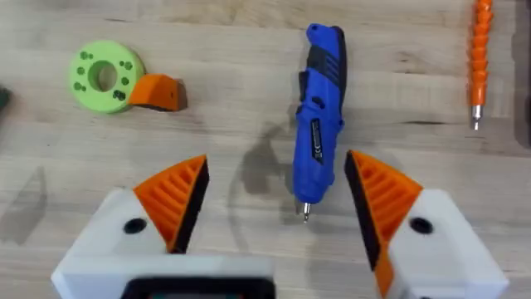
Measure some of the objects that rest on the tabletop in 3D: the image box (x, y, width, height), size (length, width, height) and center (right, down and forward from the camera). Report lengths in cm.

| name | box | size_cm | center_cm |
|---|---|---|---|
| orange plastic piece | [128, 74, 52, 37] | [3.9, 2.7, 8.8] | [-12.0, -6.3, 34.5] |

